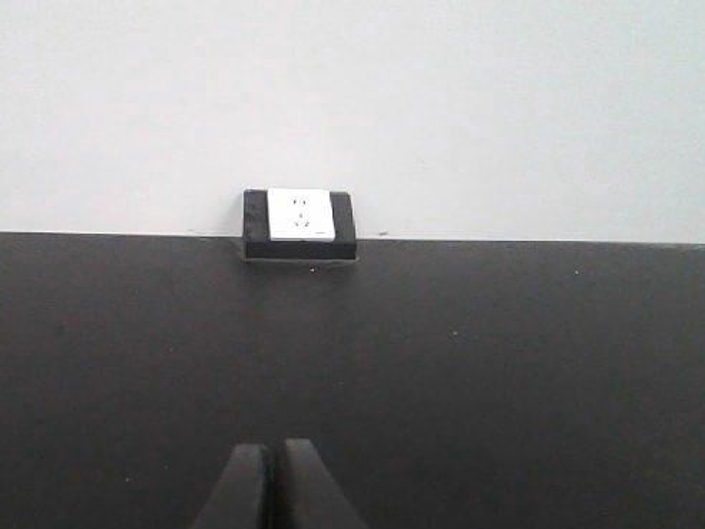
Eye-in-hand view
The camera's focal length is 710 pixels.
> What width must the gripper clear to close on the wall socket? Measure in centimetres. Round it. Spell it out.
Eight centimetres.
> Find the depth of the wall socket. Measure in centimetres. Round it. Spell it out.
Ninety-three centimetres.
